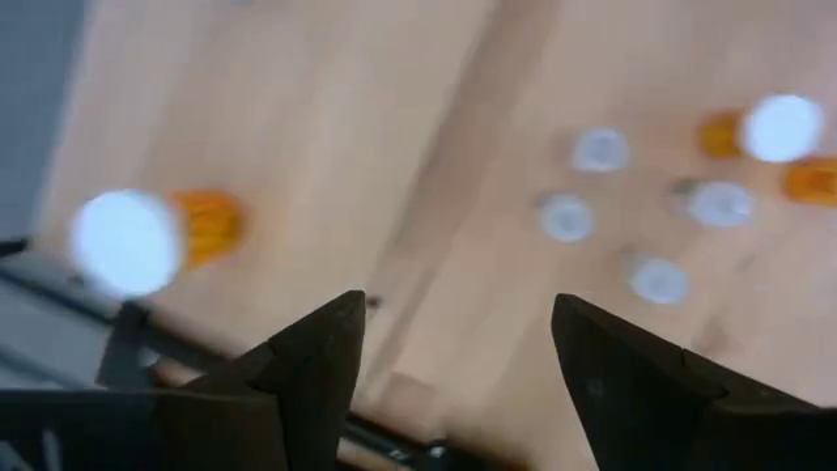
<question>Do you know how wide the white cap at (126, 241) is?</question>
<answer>~4.9 cm</answer>
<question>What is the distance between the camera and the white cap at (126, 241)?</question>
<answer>~17.5 cm</answer>
